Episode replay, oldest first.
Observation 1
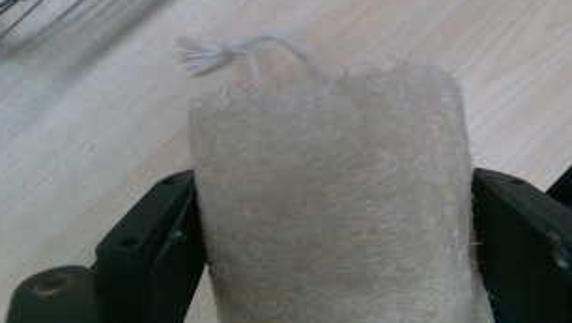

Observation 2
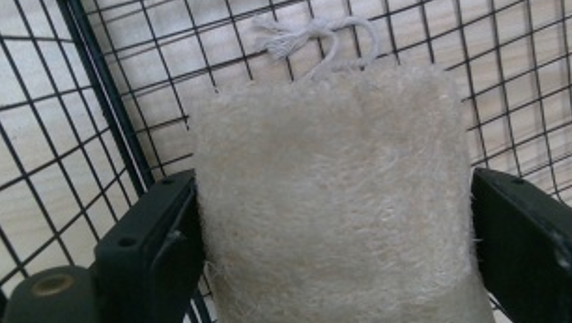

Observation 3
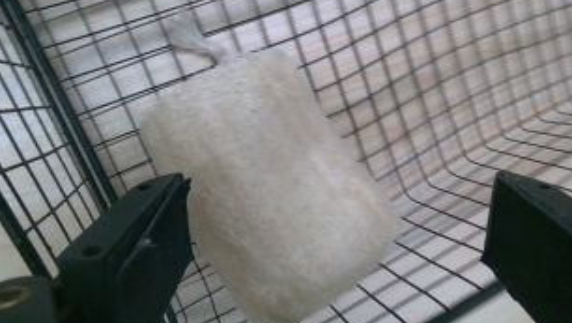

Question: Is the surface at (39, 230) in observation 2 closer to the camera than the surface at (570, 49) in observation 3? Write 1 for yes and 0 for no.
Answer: 1

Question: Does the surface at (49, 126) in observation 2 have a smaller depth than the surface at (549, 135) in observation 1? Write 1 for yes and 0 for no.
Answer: 1

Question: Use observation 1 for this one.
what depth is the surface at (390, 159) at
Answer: roughly 7.3 centimetres

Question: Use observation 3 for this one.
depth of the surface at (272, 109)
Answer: roughly 11.9 centimetres

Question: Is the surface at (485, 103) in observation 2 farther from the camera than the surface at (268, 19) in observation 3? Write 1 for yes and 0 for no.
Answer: 0

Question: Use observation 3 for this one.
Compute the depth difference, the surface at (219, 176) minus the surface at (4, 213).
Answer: roughly 3.5 centimetres

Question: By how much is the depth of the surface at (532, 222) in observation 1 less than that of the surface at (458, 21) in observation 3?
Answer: 13.0 centimetres

